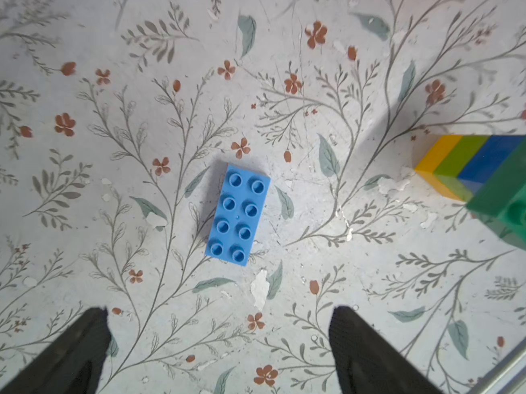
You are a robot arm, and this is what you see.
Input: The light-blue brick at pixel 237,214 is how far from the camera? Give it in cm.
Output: 19.3 centimetres, roughly.
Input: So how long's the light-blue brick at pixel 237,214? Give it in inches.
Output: I'd guess 2.5 inches.
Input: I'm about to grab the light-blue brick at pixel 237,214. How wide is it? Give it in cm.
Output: Maybe 3.2 centimetres.
